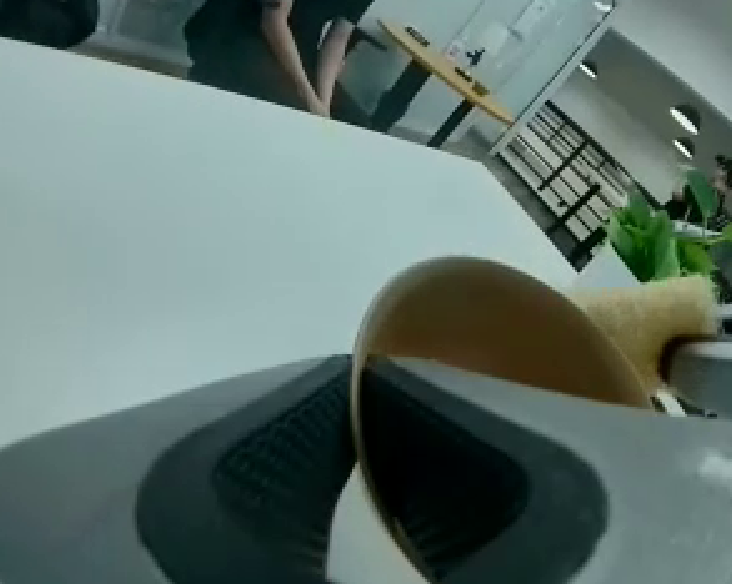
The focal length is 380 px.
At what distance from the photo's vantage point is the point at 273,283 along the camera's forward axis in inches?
8.56

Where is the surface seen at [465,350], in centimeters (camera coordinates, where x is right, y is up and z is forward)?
(4.1, -2.5, 15.9)

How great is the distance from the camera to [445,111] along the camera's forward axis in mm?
2890

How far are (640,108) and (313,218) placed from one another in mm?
5106

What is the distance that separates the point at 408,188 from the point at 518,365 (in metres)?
0.281

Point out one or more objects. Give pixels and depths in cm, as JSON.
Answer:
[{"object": "scrubber", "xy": [648, 323], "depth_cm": 13.7}]

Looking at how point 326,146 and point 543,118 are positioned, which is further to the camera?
point 543,118

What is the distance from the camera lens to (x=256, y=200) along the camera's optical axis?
0.246m

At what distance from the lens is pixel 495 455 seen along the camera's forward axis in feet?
0.249

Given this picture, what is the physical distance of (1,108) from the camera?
5.74 inches

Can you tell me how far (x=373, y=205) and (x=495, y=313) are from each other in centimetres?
20.4

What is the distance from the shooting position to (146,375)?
14.8 cm

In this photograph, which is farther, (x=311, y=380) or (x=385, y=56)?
(x=385, y=56)

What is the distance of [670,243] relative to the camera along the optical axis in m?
0.289

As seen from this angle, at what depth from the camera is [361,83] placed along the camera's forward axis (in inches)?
84.96

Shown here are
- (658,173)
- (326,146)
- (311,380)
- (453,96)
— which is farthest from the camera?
(658,173)

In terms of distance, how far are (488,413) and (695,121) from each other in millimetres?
5158

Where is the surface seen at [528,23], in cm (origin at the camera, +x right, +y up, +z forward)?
(140.5, 212.0, 244.0)
